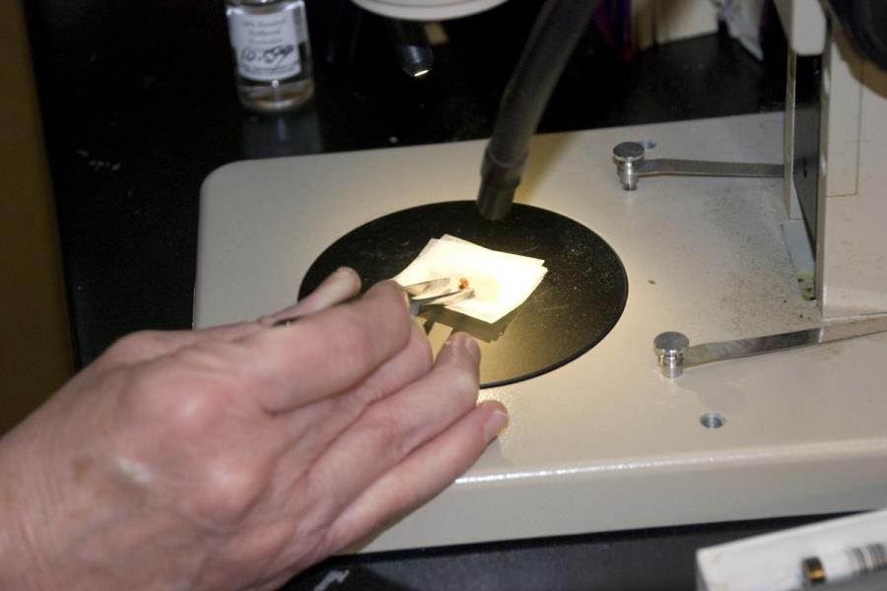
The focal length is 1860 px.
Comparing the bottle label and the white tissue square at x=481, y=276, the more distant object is the bottle label.
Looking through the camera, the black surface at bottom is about 0.587 m away.
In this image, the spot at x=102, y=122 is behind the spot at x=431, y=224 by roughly 0.137 m.
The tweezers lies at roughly 0.552 m from the camera.
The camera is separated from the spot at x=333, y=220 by 0.605 m.
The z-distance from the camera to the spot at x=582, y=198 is 0.604 m.
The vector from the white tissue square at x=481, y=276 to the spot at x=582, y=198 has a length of 0.058 m.
